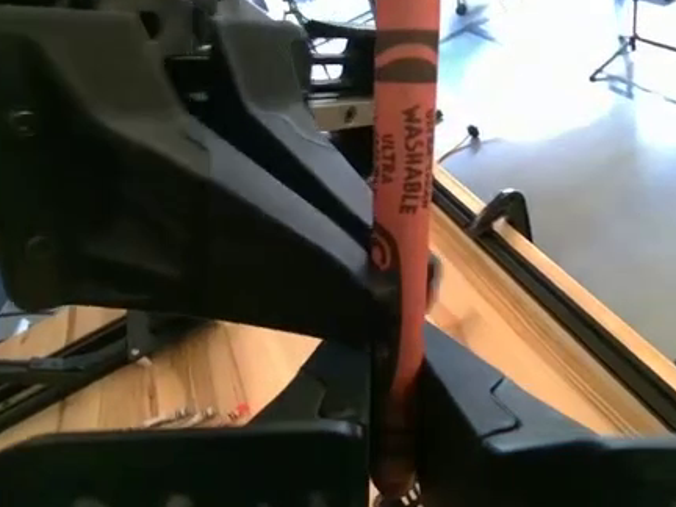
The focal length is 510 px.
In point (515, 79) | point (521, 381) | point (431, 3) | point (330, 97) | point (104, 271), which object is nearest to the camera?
point (431, 3)

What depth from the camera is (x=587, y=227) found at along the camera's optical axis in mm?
1664

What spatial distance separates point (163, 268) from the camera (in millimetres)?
97

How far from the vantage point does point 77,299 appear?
0.357ft

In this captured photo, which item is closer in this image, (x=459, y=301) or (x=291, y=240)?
(x=291, y=240)

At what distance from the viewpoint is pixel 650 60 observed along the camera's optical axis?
2.201m

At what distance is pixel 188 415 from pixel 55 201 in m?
0.504

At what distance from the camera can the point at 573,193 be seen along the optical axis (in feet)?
5.898

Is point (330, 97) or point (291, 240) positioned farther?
point (330, 97)

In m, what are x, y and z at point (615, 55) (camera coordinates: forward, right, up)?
(2.295, 1.287, 0.917)

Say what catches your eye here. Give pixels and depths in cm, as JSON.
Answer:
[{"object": "orange-red crayon", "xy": [404, 183], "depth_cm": 7.1}]

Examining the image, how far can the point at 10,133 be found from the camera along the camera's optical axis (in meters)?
0.089

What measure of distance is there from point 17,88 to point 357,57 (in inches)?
4.66

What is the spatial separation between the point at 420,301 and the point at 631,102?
2390 mm

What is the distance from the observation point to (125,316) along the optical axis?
67.8 centimetres

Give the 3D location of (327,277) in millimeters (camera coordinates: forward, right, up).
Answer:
(82, -2, -4)

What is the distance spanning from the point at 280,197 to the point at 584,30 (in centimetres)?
304.6

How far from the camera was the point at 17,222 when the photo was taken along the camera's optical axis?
0.315 ft
